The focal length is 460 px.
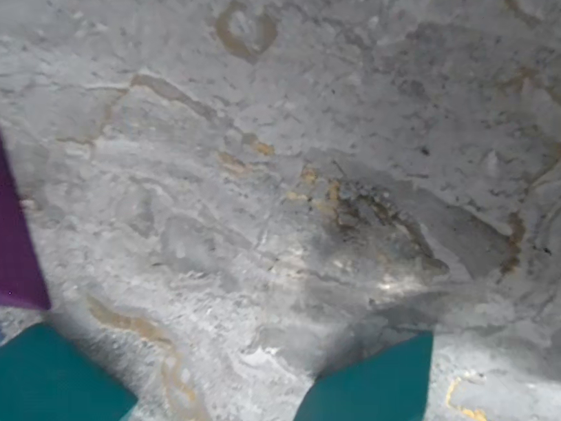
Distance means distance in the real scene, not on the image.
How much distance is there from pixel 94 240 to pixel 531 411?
0.129 meters

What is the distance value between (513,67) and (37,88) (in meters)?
0.121

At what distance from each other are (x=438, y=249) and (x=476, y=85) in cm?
3.7

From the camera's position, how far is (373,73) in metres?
0.101

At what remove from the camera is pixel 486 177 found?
0.321 feet

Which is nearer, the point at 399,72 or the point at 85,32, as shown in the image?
the point at 399,72

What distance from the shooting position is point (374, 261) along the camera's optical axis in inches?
4.49

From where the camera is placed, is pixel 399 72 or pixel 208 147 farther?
pixel 208 147

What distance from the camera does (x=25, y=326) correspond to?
16.8 cm

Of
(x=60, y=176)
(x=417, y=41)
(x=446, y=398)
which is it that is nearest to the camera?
(x=417, y=41)

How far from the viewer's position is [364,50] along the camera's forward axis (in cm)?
10.1

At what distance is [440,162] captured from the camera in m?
0.101

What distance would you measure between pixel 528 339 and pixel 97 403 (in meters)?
0.128

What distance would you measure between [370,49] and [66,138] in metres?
0.087

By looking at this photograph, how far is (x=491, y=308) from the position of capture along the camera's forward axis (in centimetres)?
10.6

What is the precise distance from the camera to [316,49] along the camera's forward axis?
0.345 feet

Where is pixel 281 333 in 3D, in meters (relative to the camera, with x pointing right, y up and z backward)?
(0.001, -0.032, -0.131)

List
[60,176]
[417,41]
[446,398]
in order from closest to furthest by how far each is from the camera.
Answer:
[417,41], [446,398], [60,176]

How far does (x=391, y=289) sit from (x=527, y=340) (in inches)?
1.39

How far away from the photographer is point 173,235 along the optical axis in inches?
5.29

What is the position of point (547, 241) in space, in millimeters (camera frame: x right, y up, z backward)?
(61, -6, -96)

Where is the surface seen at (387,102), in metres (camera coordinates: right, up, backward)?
(0.025, 0.023, -0.102)

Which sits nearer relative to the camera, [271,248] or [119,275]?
[271,248]
